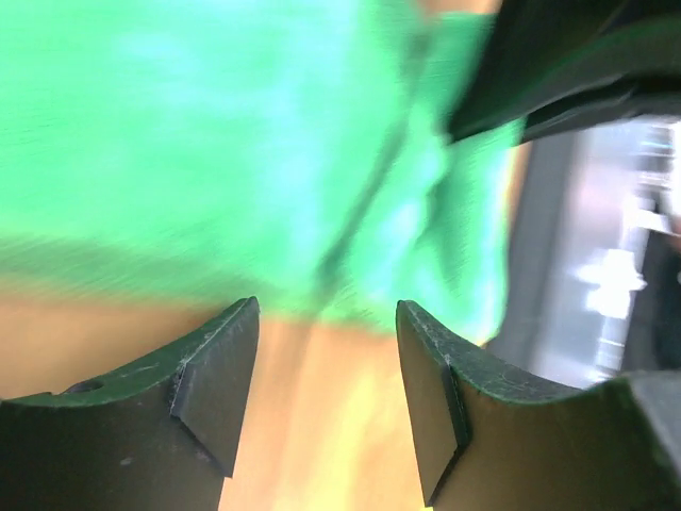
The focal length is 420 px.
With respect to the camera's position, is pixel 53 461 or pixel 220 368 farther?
pixel 220 368

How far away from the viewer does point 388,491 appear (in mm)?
253

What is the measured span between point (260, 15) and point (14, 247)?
0.357 ft

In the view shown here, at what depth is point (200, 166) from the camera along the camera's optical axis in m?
0.140

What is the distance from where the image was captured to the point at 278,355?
17.6 centimetres

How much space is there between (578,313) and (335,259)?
1.333 feet

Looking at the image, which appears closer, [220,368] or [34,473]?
[34,473]

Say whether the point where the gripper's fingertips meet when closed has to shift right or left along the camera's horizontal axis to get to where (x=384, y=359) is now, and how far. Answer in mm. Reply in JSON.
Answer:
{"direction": "right", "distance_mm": 29}

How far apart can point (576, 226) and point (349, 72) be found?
13.87 inches

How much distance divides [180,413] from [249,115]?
0.343 ft

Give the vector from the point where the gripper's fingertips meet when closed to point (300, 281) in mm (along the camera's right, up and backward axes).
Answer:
(-13, 8, -30)

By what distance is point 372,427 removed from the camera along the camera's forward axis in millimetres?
232

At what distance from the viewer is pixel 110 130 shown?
0.391ft

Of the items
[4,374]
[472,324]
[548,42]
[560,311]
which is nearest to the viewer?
[4,374]

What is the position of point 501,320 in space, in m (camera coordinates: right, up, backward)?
(0.128, -0.048, -0.336)

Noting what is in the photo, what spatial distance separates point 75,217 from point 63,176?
12mm

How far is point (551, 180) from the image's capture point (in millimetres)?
370

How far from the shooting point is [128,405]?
0.070 m

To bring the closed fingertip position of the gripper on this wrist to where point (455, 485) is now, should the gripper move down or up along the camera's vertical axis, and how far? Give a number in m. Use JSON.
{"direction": "down", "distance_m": 0.035}

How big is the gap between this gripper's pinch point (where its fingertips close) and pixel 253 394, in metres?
0.053

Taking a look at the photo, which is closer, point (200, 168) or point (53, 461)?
point (53, 461)

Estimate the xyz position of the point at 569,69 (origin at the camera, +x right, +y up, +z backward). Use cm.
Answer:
(8.2, 6.9, -14.9)

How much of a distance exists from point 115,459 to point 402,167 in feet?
0.574

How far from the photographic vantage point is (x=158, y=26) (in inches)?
4.89

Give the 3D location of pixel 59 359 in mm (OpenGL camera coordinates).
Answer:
(-82, -28, -118)

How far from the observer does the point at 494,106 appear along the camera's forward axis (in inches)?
7.21

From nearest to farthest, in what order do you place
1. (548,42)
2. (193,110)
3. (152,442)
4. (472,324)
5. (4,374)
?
1. (152,442)
2. (4,374)
3. (193,110)
4. (548,42)
5. (472,324)
